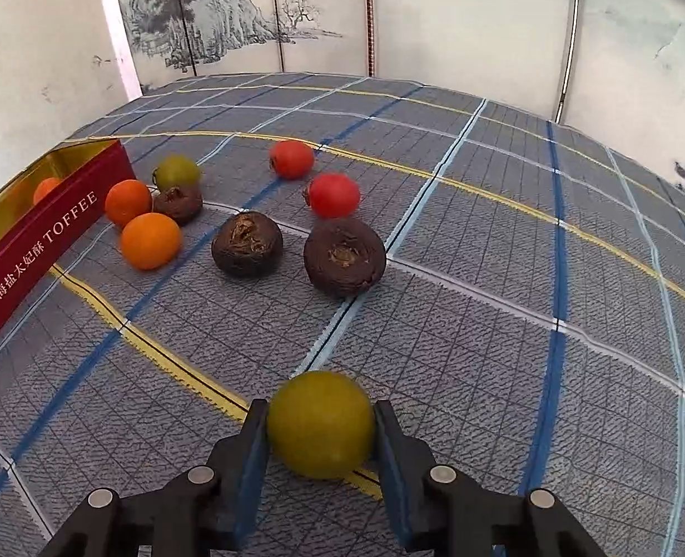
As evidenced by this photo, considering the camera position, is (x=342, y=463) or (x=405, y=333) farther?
(x=405, y=333)

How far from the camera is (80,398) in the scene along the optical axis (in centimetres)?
12.7

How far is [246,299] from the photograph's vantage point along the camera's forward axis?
6.77 inches

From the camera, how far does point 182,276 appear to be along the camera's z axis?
0.184 metres

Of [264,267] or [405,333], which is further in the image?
[264,267]

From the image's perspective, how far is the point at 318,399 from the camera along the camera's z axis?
97 mm

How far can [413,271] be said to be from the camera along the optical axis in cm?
18.5

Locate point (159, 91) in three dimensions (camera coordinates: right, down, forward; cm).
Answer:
(-42.1, -46.6, 64.7)

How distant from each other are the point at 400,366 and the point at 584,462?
98mm

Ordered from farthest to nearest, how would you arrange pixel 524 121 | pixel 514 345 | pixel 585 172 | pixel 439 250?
pixel 524 121 → pixel 585 172 → pixel 439 250 → pixel 514 345

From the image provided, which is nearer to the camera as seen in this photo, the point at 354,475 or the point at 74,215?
the point at 354,475

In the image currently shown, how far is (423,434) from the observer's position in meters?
0.121

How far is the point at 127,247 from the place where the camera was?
0.177 m

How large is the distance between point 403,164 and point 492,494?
257mm

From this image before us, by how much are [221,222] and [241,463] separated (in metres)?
0.176

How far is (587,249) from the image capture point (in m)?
0.204

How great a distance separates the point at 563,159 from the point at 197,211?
379 millimetres

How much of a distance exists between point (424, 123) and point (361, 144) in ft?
0.340

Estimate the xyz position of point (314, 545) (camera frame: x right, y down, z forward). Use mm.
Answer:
(-8, 90, 91)

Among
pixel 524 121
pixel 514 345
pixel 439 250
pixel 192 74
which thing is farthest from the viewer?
pixel 192 74

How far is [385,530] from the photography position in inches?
3.73

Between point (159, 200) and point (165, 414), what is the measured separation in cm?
15.7

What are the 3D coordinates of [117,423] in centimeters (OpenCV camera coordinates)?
(-10.2, 6.3, 12.0)
